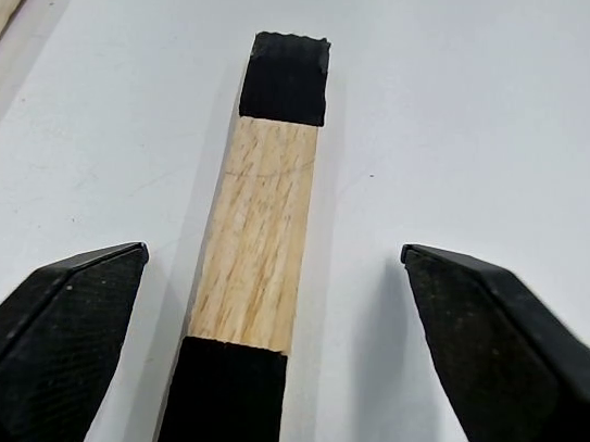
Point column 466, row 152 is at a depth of 0.13 meters.
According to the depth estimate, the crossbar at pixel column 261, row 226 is 0.09 meters from the camera.
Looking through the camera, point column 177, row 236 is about 0.11 meters away.
